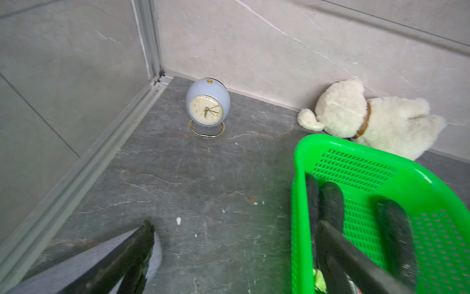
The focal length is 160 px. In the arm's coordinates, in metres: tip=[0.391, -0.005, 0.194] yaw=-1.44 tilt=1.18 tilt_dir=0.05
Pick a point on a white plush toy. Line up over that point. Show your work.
White plush toy: pixel (389, 124)
Where the gripper would land: (209, 265)
Gap right in the image ≈ 0.356 m
Gap up in the image ≈ 0.233 m
Image right, in the arm's axes = (cos(yaw), sin(yaw)) = (cos(-1.44), sin(-1.44)) = (0.130, -0.991)
Image up, in the arm's axes = (-sin(yaw), cos(yaw)) = (0.991, 0.130)
Move = gap right × image right + gap up × image up = 0.356 × (0.130, -0.991) + 0.233 × (0.991, 0.130) = (0.277, -0.323) m
Target = tip + move = (0.391, -0.005) + (0.277, -0.323) = (0.668, -0.328) m
Distance to move = √(0.277² + (-0.323)²) = 0.426 m
Already lined up (within 0.02 m)? 0.426 ≥ 0.02, so no
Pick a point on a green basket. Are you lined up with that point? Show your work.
Green basket: pixel (369, 173)
Where the gripper would land: (209, 265)
Gap right in the image ≈ 0.275 m
Gap up in the image ≈ 0.129 m
Image right, in the arm's axes = (cos(yaw), sin(yaw)) = (cos(-1.44), sin(-1.44)) = (0.130, -0.991)
Image up, in the arm's axes = (-sin(yaw), cos(yaw)) = (0.991, 0.130)
Move = gap right × image right + gap up × image up = 0.275 × (0.130, -0.991) + 0.129 × (0.991, 0.130) = (0.164, -0.256) m
Target = tip + move = (0.391, -0.005) + (0.164, -0.256) = (0.555, -0.261) m
Distance to move = √(0.164² + (-0.256)²) = 0.304 m
Lined up (within 0.02 m)? 0.304 ≥ 0.02, so no
